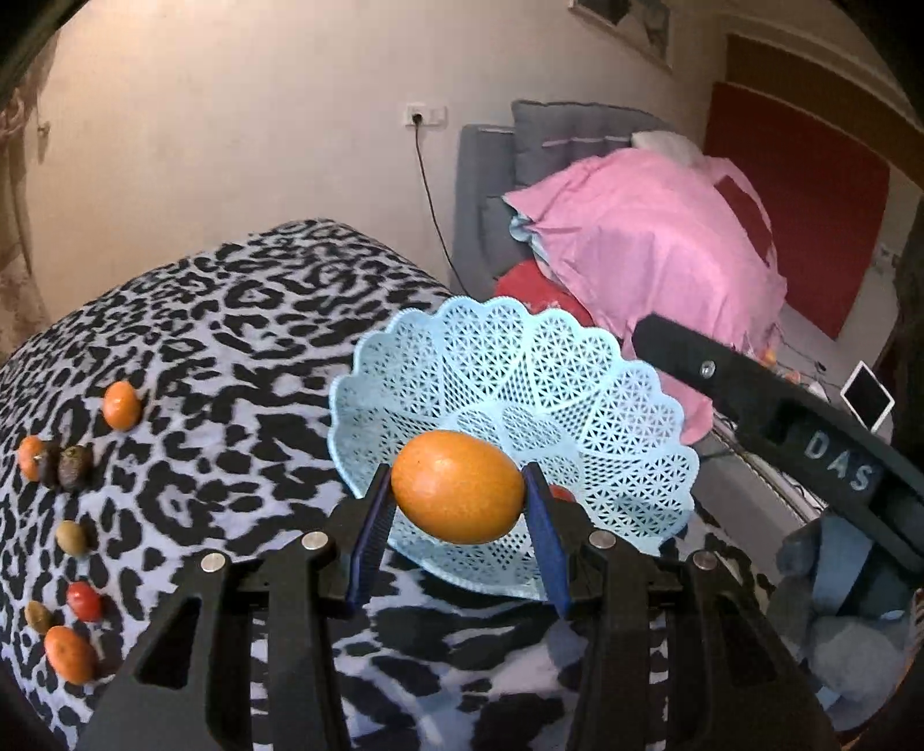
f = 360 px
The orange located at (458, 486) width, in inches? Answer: Roughly 1.7 inches
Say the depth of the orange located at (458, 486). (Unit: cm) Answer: Roughly 9.8 centimetres
